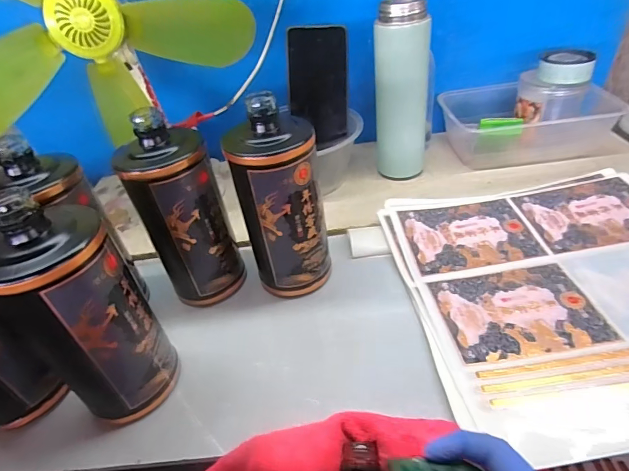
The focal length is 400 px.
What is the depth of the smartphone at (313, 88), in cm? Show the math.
Edge pixels: (317, 26), (319, 149)
Real size parallel to the image plane ≈ 15.7 cm
Size in pixels = √((319 - 317)² + (149 - 26)²) = 123 px
Depth = focal length · real size / size in pixels = 400 · 15.7 / 123 = 51.1 cm
